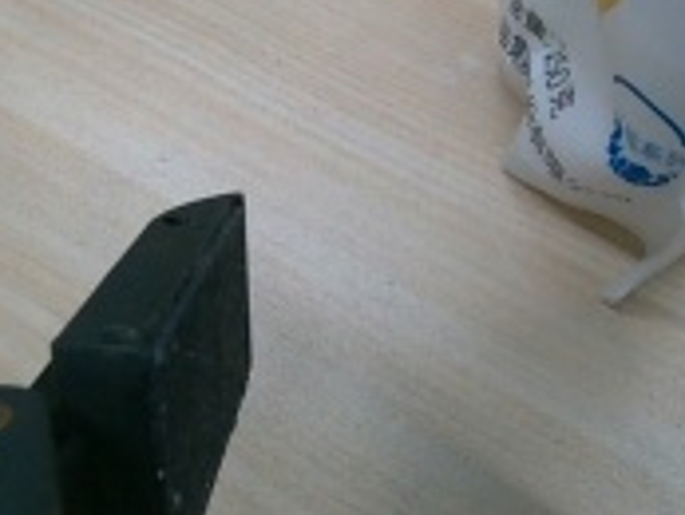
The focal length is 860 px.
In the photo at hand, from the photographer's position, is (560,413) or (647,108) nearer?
(647,108)

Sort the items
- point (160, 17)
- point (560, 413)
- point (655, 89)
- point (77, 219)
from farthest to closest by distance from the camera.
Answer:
point (160, 17), point (77, 219), point (560, 413), point (655, 89)

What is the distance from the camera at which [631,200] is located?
13.0 cm

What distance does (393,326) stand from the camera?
0.474ft

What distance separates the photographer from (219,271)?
0.286 ft

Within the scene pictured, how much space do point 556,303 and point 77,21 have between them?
11.7 cm

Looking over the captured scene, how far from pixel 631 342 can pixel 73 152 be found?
108 mm

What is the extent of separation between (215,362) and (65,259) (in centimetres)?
7.6

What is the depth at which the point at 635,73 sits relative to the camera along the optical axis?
108 mm

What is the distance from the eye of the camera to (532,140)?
148 millimetres

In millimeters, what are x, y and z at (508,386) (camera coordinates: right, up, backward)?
(27, -21, -139)

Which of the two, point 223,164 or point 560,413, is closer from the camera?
point 560,413

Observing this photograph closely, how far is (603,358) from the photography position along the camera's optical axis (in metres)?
0.141

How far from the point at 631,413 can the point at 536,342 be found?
1.9 centimetres

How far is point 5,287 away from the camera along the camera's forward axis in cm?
14.9

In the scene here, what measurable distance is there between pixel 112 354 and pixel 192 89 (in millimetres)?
115

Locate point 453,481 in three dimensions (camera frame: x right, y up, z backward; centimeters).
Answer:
(1.7, -3.3, -13.0)

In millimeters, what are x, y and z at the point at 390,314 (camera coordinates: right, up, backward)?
(8, -9, -146)

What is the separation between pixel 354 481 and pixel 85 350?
0.070 metres

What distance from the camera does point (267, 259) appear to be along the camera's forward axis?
15.2 cm

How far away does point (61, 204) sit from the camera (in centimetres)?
15.9

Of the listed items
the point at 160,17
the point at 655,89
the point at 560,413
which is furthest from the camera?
the point at 160,17

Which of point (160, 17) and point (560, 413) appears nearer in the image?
point (560, 413)
